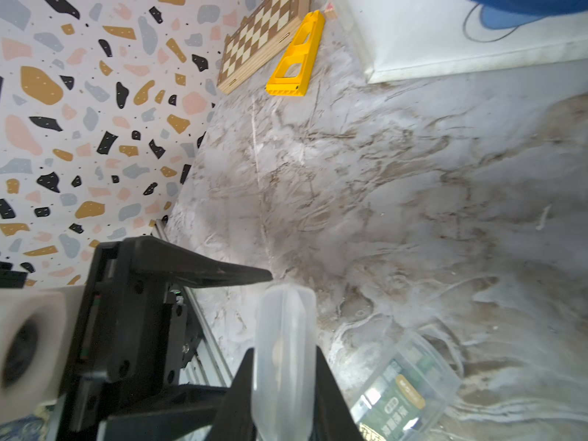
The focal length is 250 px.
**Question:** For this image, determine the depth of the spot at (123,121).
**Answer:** Around 0.563 m.

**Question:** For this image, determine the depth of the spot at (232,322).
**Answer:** Around 0.362 m.

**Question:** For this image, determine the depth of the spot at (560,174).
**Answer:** Around 0.175 m.

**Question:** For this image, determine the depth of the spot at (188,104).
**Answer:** Around 0.628 m.

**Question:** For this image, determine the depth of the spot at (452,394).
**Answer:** Around 0.181 m.

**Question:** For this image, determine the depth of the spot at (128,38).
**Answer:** Around 0.516 m.

